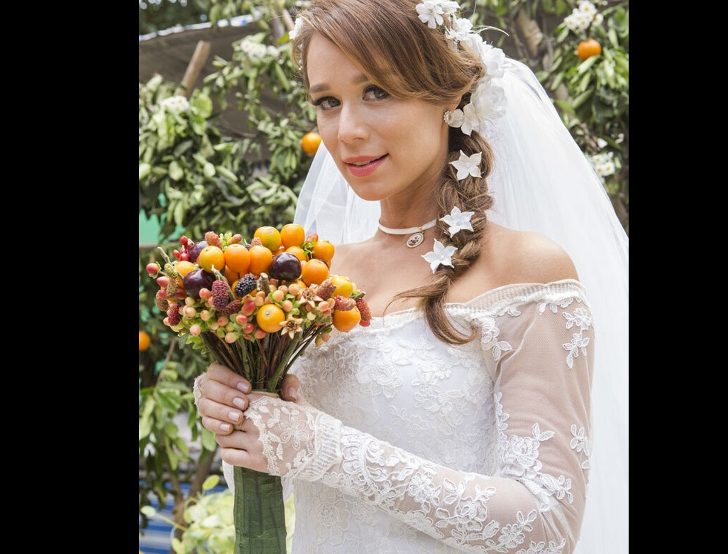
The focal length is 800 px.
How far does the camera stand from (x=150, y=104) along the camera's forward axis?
11.4 feet

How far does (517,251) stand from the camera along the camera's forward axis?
1.50 m

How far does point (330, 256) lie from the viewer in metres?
1.40

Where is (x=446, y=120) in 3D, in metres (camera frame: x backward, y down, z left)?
(-1.66, -0.33, -0.17)

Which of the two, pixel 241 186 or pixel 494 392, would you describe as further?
pixel 241 186

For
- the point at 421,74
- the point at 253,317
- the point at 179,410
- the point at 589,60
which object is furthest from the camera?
the point at 179,410

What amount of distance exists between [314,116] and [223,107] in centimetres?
42

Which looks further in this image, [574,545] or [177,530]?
[177,530]

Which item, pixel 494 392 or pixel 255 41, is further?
pixel 255 41

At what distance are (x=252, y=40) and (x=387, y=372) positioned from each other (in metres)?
2.31

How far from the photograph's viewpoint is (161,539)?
13.8 ft

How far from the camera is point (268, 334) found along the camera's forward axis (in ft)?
4.49

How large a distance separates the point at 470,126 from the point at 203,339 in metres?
0.72

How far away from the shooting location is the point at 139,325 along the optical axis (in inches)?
139

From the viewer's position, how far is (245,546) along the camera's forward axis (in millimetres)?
1448

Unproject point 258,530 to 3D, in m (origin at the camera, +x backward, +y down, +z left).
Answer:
(-1.45, 0.46, 0.19)

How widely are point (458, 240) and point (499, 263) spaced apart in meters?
0.12

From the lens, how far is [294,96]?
11.4 feet

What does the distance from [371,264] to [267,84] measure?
2.20 metres

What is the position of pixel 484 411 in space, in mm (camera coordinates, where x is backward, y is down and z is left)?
(-1513, 256, -229)

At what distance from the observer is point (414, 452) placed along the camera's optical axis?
1.51m

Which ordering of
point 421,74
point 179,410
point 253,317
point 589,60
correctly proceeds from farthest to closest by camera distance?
point 179,410, point 589,60, point 421,74, point 253,317

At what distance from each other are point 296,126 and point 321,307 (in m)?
2.33
